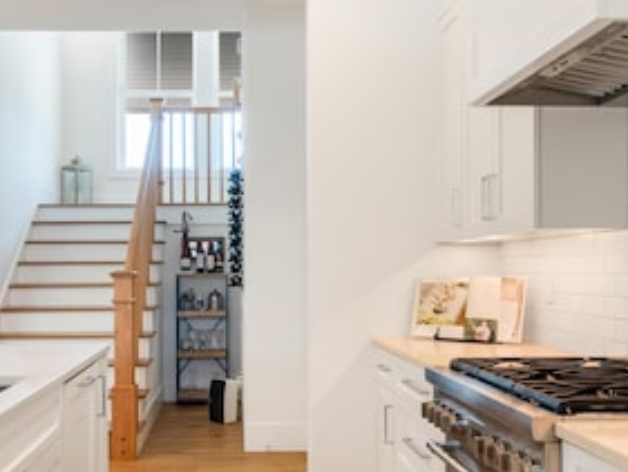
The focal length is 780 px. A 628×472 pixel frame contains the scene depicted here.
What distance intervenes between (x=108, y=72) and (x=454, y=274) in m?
6.20

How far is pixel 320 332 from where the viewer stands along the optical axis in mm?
3809

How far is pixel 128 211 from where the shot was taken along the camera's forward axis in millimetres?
7602

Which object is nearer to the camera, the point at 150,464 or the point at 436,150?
the point at 436,150

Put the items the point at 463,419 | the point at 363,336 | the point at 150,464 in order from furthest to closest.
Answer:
the point at 150,464 > the point at 363,336 > the point at 463,419

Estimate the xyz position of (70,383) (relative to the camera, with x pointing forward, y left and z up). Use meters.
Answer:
(2.70, 0.87, -0.53)

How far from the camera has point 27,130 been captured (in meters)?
7.08

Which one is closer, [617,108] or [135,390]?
[617,108]

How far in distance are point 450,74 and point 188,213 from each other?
4395 millimetres

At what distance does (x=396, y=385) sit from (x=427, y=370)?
0.66 meters

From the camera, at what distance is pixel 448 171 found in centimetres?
363

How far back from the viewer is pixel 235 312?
7072mm

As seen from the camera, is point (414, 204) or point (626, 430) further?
point (414, 204)

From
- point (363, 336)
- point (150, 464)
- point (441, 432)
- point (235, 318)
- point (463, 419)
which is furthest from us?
point (235, 318)

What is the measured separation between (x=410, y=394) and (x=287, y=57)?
119 inches

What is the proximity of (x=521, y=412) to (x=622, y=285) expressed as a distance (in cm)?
111

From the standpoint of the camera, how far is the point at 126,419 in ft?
15.9

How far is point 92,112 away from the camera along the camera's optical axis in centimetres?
881

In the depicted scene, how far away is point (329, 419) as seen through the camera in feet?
12.5

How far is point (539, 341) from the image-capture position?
133 inches

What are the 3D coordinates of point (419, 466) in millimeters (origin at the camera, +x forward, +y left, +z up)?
(2938, -385, -860)

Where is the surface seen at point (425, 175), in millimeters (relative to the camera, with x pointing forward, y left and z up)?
(3903, -539, 295)

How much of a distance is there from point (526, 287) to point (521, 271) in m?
0.12
